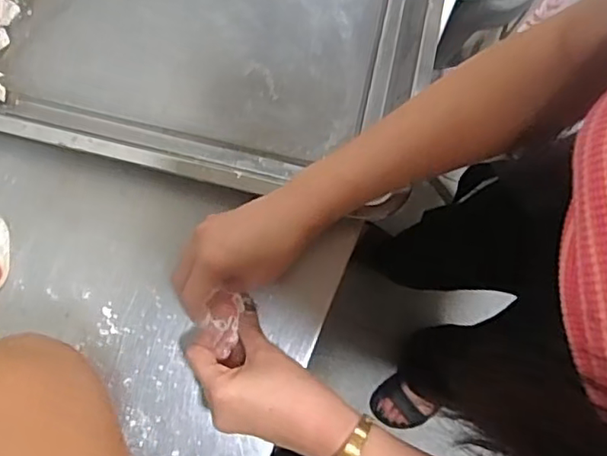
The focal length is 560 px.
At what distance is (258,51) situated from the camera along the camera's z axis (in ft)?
1.760

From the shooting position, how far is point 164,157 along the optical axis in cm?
46.3

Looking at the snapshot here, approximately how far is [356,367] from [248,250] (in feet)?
3.074

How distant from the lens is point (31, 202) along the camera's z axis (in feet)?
1.624

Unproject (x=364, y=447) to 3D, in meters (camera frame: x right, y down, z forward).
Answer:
(0.037, 0.141, 0.397)

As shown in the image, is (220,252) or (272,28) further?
(272,28)

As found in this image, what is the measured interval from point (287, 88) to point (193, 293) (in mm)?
224

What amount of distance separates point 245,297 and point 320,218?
0.104m

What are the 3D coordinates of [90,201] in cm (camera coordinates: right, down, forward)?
(-19.9, -2.4, 50.1)

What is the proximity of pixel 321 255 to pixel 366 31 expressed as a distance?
232 mm

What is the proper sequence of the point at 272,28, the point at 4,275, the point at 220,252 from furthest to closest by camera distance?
the point at 272,28, the point at 4,275, the point at 220,252

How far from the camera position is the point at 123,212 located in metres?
0.501

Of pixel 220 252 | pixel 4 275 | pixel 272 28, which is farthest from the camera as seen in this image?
pixel 272 28

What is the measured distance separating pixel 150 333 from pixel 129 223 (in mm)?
98

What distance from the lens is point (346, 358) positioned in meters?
1.293

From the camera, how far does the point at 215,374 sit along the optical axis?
42.6 cm

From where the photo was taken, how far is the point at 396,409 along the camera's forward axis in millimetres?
1216

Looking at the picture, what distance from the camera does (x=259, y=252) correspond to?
1.350ft

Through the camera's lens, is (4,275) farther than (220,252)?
Yes

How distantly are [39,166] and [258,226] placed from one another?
0.786ft

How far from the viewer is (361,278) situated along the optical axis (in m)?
1.234

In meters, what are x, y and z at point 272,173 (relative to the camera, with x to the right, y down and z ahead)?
(-0.031, -0.052, 0.519)
